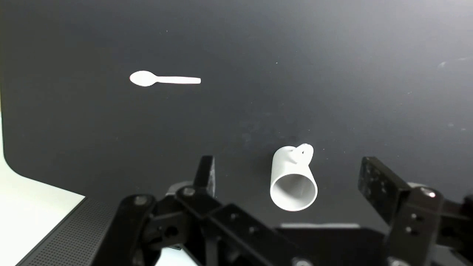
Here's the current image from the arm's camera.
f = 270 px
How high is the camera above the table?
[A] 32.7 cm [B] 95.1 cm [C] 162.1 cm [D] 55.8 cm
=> [D]
